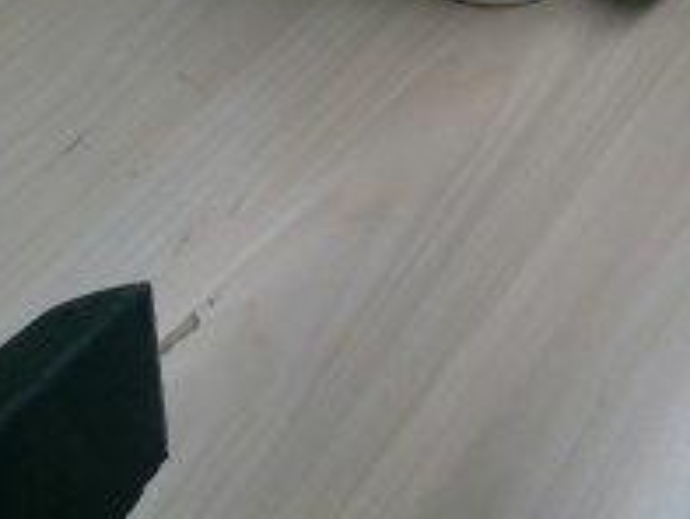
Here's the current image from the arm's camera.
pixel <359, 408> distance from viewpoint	233 mm.
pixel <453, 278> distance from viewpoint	249 mm.
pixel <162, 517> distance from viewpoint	223 mm.
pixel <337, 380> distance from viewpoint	237 mm.
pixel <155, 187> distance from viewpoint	270 mm.
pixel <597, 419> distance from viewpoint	225 mm.
